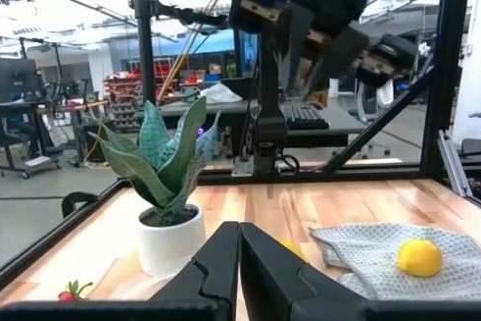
If you crop this photo a little at a time from the bottom edge, which of the potted plant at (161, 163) or the lemon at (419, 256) gets cut off first?
the lemon
Is this statement true or false: the lemon is not to the left of the potted plant?
true
Listing them left to right as the camera sees them, which should I name first, the lemon or the potted plant?
the potted plant
